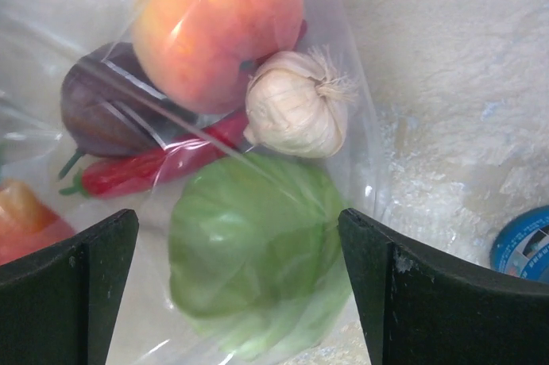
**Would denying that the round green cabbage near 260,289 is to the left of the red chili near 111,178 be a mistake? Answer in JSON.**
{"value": "no"}

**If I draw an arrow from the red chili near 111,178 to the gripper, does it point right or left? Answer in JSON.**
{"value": "right"}

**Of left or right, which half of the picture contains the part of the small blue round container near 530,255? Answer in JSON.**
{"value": "right"}

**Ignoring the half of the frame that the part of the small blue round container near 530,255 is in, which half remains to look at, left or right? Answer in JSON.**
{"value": "left"}

